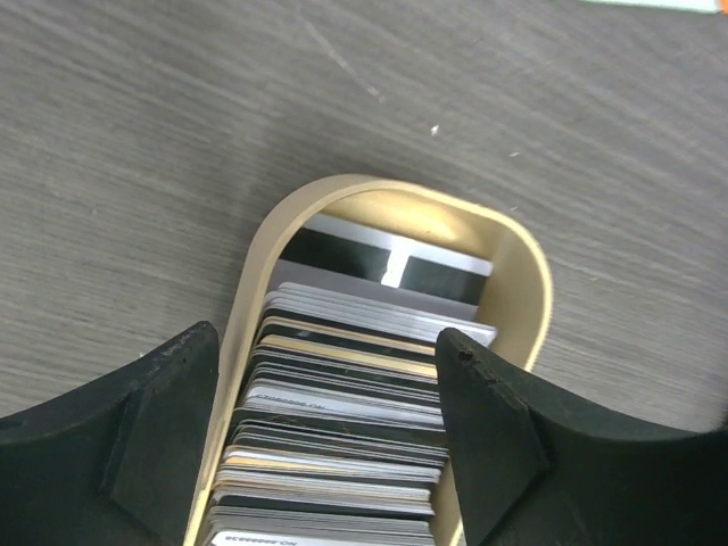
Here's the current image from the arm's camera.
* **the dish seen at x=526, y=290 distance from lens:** 17.7 centimeters
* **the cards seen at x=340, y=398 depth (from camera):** 17.0 centimeters
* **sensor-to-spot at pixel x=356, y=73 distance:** 17.2 centimeters
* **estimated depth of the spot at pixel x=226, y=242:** 17.3 centimeters
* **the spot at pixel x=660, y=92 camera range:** 21.5 centimeters
